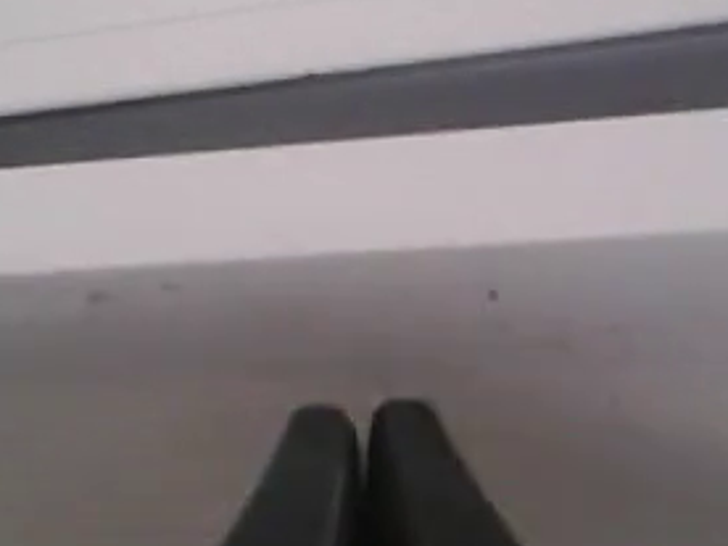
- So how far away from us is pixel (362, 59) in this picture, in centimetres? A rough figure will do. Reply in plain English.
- The camera is separated from pixel (362, 59) by 17 cm.
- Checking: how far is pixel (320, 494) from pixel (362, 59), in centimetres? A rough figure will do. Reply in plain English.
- Going straight from pixel (320, 494) to pixel (362, 59) covers 9 cm.
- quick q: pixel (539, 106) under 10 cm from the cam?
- no
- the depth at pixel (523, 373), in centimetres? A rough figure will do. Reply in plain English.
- In this image, the depth of pixel (523, 373) is roughly 13 cm.
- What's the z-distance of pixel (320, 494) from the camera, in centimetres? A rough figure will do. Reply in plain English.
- Relative to the camera, pixel (320, 494) sits at a depth of 10 cm.
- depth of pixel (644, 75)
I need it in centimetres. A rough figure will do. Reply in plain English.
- The depth of pixel (644, 75) is 17 cm.
